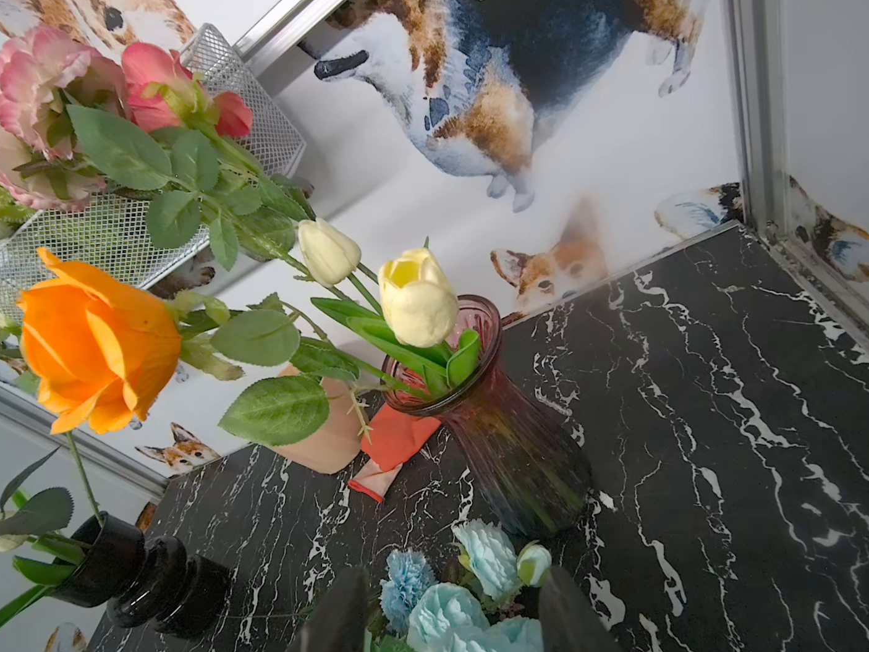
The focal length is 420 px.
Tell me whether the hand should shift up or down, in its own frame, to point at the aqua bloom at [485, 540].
down

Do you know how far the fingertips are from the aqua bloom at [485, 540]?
28.2cm

